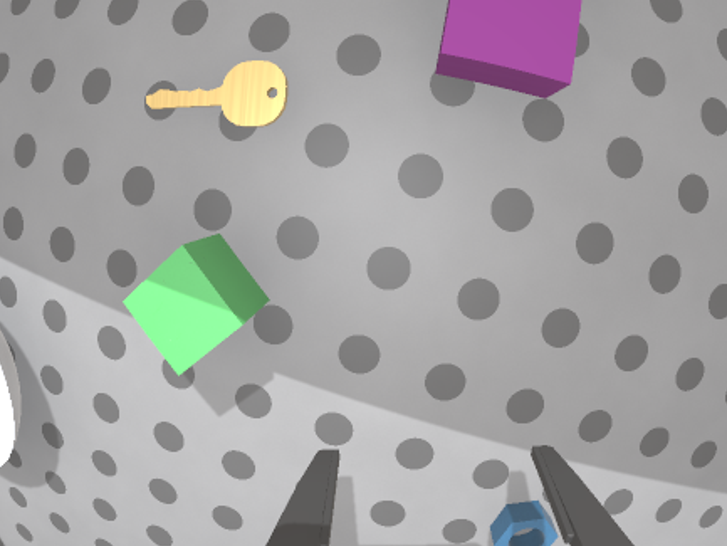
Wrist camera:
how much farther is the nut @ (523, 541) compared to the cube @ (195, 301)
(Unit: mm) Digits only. 38
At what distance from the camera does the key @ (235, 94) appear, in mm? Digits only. 158
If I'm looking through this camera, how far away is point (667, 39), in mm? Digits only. 141
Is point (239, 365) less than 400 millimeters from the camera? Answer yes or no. Yes
